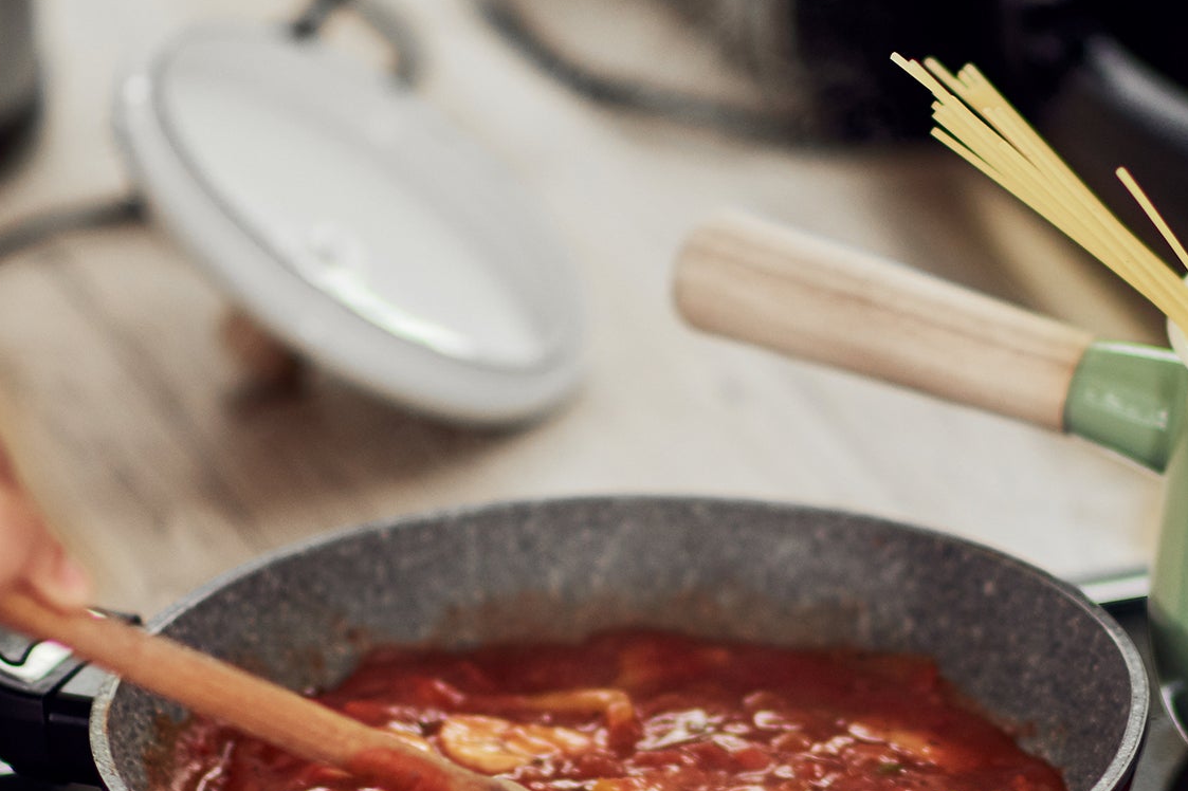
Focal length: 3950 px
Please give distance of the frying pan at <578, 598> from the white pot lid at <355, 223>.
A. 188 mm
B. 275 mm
B.
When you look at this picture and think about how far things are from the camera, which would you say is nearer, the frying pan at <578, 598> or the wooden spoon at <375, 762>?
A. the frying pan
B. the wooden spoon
B.
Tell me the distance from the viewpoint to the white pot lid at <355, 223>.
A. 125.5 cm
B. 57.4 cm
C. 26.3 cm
A.
